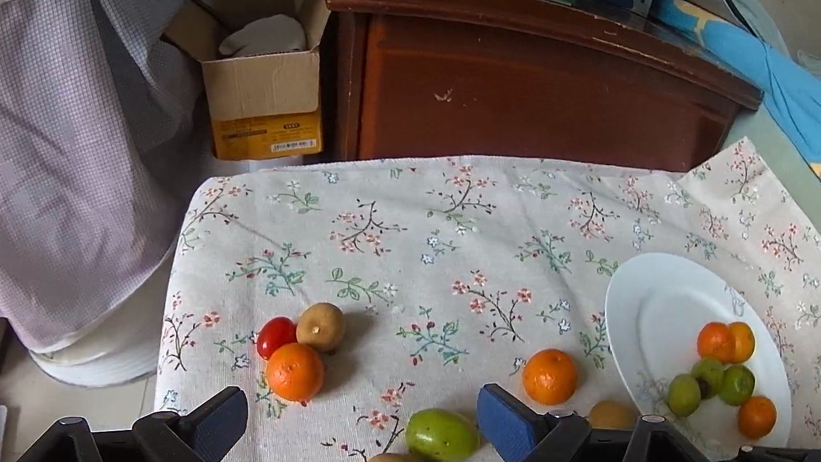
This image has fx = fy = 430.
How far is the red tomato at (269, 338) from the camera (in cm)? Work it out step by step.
Real size ≈ 2.5 cm
Endpoints: (255, 348), (294, 323)
Size in the image = √((294 - 255)² + (348 - 323)²) = 46 px
Distance = focal length × real size / size in the image = 430 × 2.5 / 46 = 23.4 cm
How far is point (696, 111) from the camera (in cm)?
32.9
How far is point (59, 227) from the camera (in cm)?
36.5
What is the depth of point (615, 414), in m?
0.198
